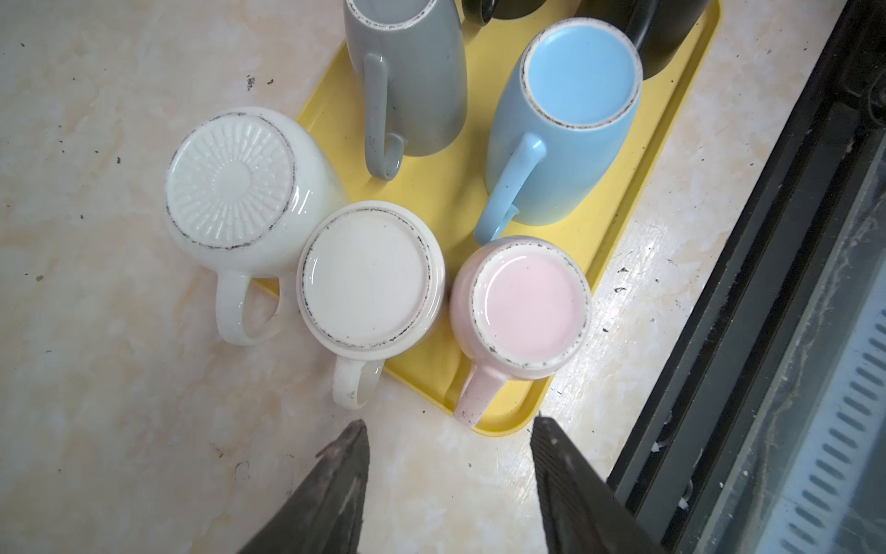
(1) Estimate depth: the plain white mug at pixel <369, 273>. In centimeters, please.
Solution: Approximately 16.5 centimeters
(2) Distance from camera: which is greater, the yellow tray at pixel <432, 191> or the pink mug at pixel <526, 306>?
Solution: The yellow tray
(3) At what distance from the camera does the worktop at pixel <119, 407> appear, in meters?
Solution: Approximately 0.245 meters
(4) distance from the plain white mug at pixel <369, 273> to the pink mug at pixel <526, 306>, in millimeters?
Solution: Approximately 83 millimeters
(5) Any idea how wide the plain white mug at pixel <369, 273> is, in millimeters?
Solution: Approximately 78 millimeters
